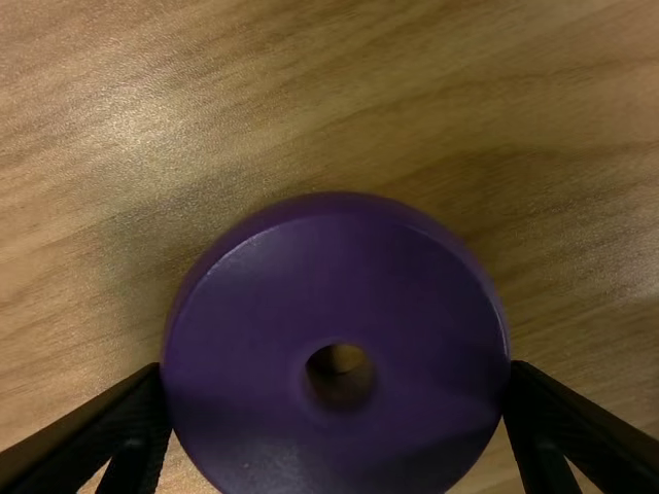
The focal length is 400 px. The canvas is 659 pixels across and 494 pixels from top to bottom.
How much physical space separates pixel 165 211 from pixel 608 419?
0.095 m

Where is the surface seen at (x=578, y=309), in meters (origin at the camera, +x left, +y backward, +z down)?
(-0.064, -0.104, 0.017)

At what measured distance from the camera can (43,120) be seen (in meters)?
0.088

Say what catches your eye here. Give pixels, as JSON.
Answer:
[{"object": "purple ring", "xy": [252, 381]}]

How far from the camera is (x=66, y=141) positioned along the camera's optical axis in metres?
0.089

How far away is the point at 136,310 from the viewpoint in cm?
9.8

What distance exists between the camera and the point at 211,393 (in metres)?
0.080

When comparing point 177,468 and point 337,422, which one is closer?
point 337,422

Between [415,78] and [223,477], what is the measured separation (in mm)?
96

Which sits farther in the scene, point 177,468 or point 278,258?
point 177,468

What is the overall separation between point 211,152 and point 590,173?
0.091m

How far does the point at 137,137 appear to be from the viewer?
3.54 inches

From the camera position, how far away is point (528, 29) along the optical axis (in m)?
0.090

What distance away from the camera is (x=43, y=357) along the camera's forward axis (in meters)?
0.098

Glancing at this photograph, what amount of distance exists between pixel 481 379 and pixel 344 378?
32mm

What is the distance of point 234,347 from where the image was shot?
0.079 m

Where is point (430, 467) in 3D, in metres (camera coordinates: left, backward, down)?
(-0.021, -0.085, 0.048)
